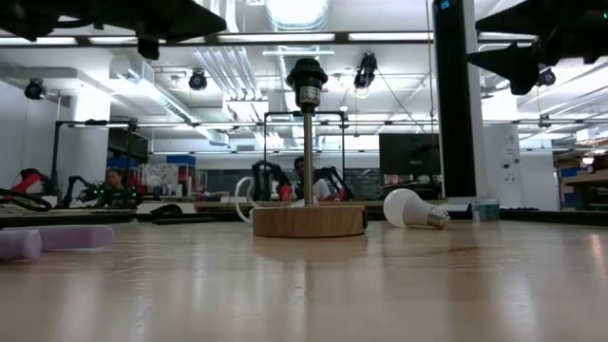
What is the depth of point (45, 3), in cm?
30.7
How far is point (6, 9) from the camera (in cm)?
29.7
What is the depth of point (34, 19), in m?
0.341
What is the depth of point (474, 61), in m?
0.447
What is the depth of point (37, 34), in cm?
35.4
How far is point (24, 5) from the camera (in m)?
0.304
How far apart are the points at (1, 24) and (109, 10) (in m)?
0.118
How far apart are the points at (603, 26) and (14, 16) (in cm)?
63.0
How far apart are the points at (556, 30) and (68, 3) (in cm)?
54.2
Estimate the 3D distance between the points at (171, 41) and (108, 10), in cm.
7.4
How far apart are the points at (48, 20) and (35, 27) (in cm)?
2.0
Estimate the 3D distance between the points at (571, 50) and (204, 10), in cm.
45.6
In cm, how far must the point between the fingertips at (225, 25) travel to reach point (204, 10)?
3.3
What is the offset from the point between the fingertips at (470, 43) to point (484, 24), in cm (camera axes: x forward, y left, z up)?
-3.6, 0.2, 0.9
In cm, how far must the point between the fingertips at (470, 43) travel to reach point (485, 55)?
4.1
